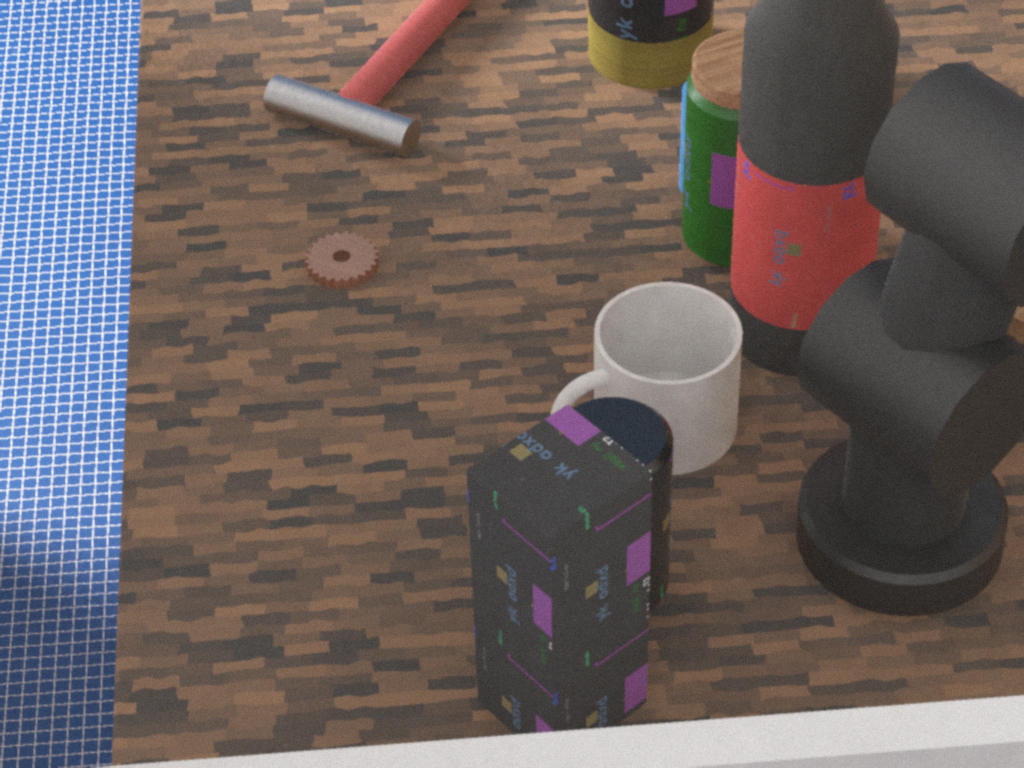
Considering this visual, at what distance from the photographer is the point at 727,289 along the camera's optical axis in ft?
5.383

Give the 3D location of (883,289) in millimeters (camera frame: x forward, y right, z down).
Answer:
(1373, 199, -51)

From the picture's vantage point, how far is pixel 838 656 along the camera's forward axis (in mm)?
1427

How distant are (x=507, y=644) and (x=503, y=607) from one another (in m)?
0.028

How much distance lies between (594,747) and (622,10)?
0.925 m

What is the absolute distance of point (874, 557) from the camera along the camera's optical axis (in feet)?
4.697

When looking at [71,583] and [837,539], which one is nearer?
[837,539]

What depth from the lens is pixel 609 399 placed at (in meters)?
1.402

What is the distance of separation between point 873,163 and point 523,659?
316 mm

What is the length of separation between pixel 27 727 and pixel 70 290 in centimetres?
58.4

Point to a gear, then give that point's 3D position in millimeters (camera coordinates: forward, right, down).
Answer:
(347, 270), at (1649, -106, -73)

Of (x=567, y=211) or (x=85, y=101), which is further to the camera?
(x=85, y=101)

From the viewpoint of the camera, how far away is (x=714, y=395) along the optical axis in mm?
1491

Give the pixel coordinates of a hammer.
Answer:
(368, 87)

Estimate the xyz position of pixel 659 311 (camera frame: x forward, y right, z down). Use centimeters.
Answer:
(154.7, 8.9, -4.4)

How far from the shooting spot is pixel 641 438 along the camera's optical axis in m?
1.380

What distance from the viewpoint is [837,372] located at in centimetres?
137.3

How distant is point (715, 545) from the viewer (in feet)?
4.878

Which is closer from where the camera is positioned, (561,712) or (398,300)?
(561,712)
